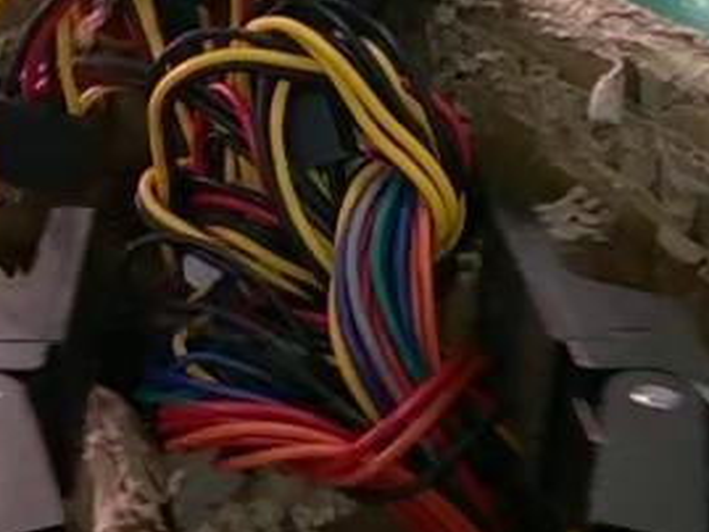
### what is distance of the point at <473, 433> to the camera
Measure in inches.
6.8

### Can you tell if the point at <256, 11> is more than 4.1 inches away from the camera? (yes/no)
Yes.

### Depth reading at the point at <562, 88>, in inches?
6.9

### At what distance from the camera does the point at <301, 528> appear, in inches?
6.8

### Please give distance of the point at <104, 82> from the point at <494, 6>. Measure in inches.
2.4

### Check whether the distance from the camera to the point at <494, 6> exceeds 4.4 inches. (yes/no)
Yes.

